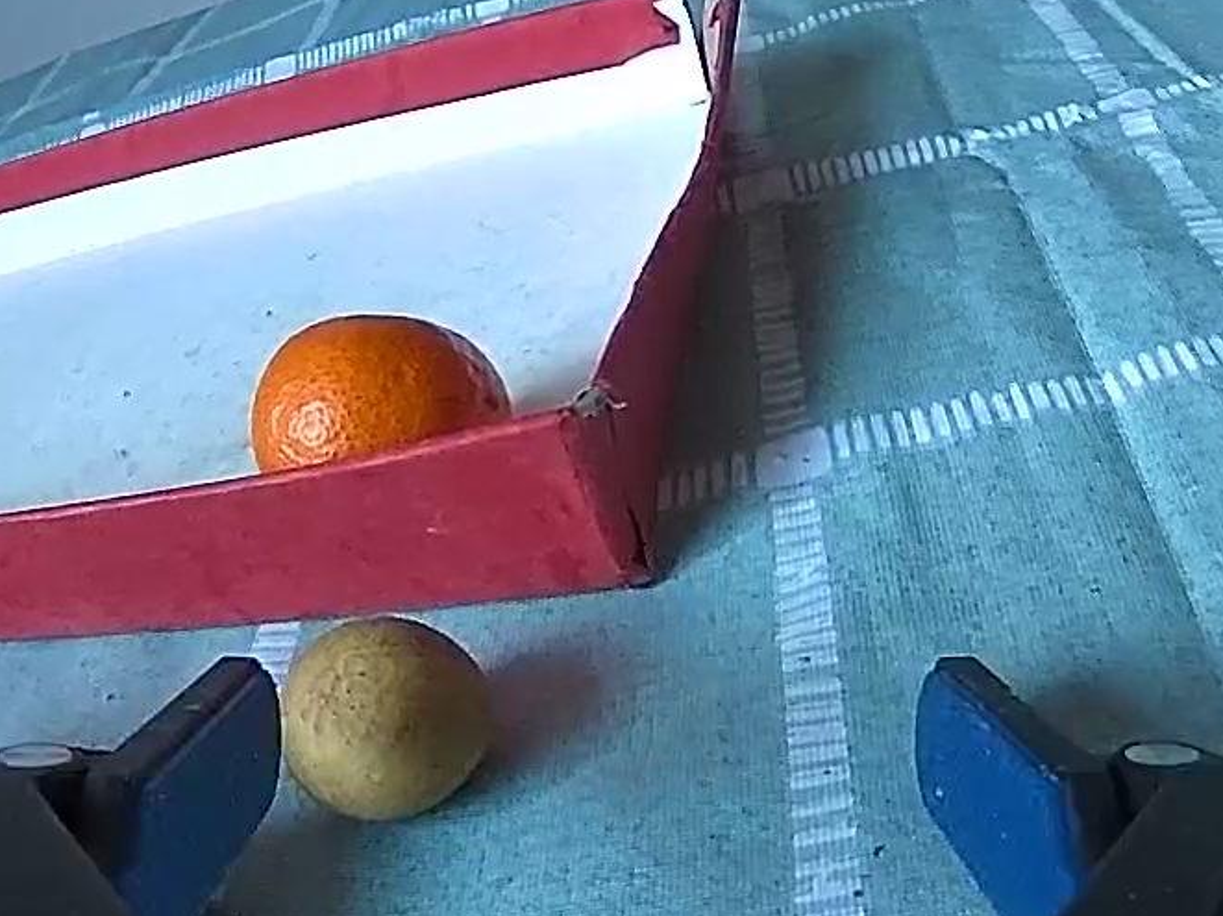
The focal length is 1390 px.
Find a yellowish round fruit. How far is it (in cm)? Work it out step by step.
Pixel: (383, 702)
Endpoints: (385, 618), (385, 818)
Size in the image = 818 - 618 = 200 px
True size ≈ 2.7 cm
Distance = focal length · true size / size in the image = 1390 · 2.7 / 200 = 18.8 cm
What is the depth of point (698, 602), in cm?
20.7
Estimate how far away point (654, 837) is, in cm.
16.9
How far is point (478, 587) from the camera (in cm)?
21.6
